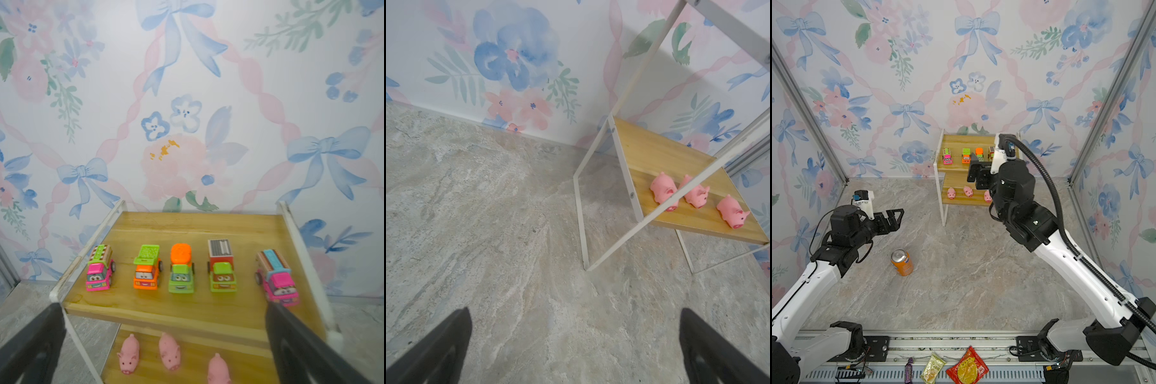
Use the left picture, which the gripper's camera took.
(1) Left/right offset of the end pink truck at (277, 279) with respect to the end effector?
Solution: Approximately 11.7 cm right.
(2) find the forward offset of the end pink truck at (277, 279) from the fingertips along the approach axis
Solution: Still 9.7 cm.
